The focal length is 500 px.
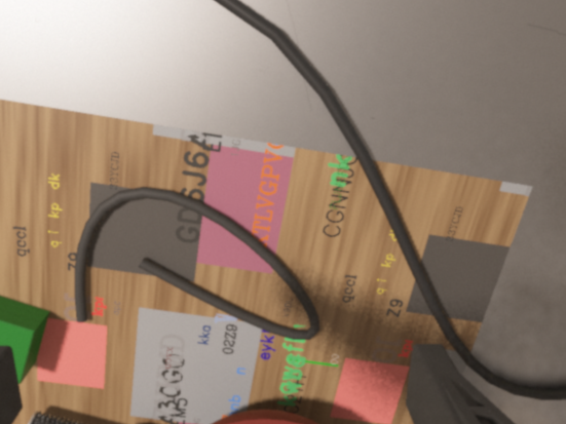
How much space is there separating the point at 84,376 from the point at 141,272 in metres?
0.07

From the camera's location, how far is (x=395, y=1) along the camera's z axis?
0.21m

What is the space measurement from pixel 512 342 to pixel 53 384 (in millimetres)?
254

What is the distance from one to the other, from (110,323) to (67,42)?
0.463ft

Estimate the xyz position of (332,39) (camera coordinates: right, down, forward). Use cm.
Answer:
(2.1, -7.4, 21.3)

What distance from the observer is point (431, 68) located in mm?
218

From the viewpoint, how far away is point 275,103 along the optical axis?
0.729 feet

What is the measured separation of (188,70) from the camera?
216mm

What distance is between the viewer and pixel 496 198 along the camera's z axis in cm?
24.1

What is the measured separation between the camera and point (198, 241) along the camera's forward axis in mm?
246

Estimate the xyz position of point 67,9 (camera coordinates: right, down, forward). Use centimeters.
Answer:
(-9.0, -8.5, 20.7)

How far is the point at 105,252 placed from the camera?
0.811ft

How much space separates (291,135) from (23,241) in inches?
5.60

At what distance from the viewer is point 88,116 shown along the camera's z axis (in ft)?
0.73

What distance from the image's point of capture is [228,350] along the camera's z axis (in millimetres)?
270

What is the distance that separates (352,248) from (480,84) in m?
0.10

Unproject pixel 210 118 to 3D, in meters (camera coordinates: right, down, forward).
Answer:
(-0.033, -0.042, 0.224)

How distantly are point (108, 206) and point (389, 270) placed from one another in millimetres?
142
